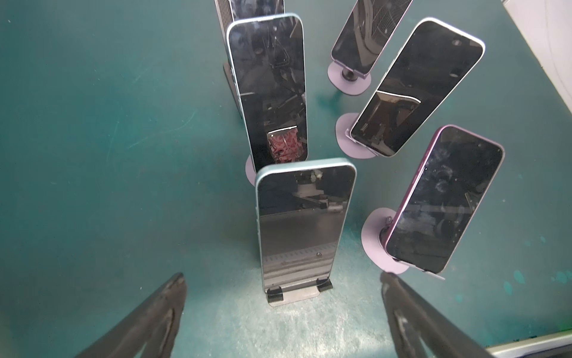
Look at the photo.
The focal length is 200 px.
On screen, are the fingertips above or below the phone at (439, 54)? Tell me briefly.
The fingertips appear below the phone at (439, 54) in the image.
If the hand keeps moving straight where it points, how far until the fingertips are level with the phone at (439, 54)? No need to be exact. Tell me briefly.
Measured along the approach axis, the fingertips are short of the phone at (439, 54) by 18cm.
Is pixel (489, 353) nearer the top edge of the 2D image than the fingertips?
No.
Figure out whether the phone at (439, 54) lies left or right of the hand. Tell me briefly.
The phone at (439, 54) is positioned to the gripper's right.
